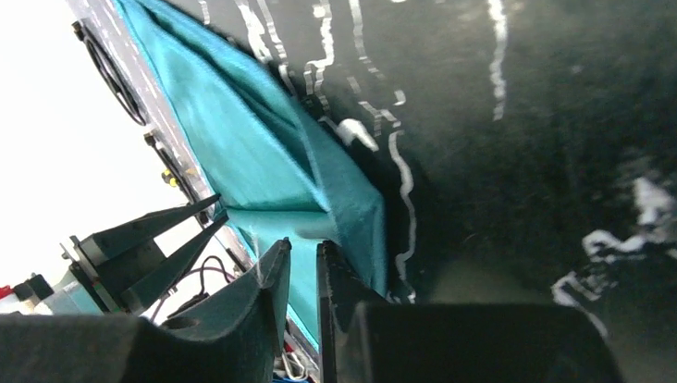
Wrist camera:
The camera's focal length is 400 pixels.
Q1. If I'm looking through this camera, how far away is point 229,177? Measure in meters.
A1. 0.280 m

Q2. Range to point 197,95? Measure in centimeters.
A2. 21.7 cm

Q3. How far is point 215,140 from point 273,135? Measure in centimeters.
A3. 12.7 cm

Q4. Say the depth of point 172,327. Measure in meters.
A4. 0.069 m

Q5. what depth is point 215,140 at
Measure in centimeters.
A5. 25.0 cm

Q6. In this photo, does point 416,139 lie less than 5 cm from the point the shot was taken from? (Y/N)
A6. N

